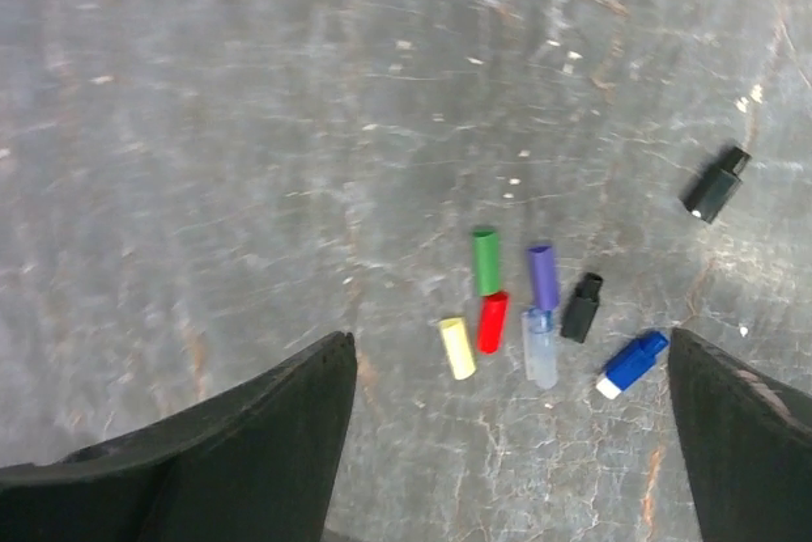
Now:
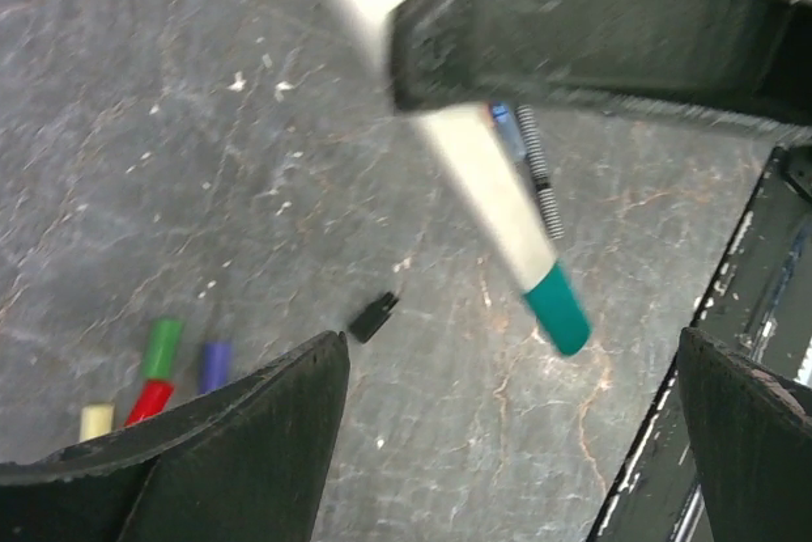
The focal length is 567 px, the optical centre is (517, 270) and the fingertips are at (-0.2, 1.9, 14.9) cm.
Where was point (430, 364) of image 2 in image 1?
[806, 230]
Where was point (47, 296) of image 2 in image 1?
[377, 224]
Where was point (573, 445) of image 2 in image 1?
out of view
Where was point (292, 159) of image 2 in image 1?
out of view
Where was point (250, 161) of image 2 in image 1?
[516, 8]
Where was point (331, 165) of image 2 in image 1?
out of view
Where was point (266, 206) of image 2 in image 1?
[549, 65]
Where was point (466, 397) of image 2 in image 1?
out of view
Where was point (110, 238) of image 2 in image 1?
[403, 155]
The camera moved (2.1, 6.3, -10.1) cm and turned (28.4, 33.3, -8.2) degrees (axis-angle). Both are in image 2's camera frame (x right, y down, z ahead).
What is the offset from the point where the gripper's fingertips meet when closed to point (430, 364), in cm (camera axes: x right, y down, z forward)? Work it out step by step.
In image 1: (806, 230)
Lens distortion: small
Corrected for the turn = (806, 230) rotated by (-28.4, -33.3, 8.2) degrees = (441, 541)
Disparity in y = 541 - 364 = 177 px
Pixels from centre = 541 - 270 = 271 px
Depth = (focal length * move down - pixels from centre * move ahead) / disparity = (567 * 6.3 - 271 * (-10.1)) / 177 = (3572.1 - (-2737.1)) / 177 = 6309.2 / 177 = 35.6 cm
Right of the camera = (x - centre x) * depth / focal length = (430 - 517) * 35.6 / 567 = -5.5 cm
Down from the camera = (y - centre y) * depth / focal length = (364 - 270) * 35.6 / 567 = 5.9 cm
Offset = (right, down, depth) - fingertips = (-5.5, 5.9, 35.6) - (-0.2, 1.9, 14.9) = (-5.3, 4.0, 20.7) cm
Would the fingertips close on that exact spot? no
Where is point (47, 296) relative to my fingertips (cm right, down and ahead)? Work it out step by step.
In image 1: (377, 224)
Lens distortion: small
Corrected for the turn = (377, 224) rotated by (-28.4, -33.3, 8.2) degrees = (-159, 510)
Disparity in y = 510 - 296 = 214 px
Pixels from centre = 510 - 270 = 240 px
Depth = (focal length * move down - pixels from centre * move ahead) / disparity = (567 * 6.3 - 240 * (-10.1)) / 214 = (3572.1 - (-2424)) / 214 = 5996.1 / 214 = 28.0 cm
Right of the camera ≈ -23.5 cm
Down from the camera ≈ 1.3 cm
Offset = (right, down, depth) - fingertips = (-23.5, 1.3, 28.0) - (-0.2, 1.9, 14.9) = (-23.3, -0.6, 13.1) cm
Would the fingertips close on that exact spot? no
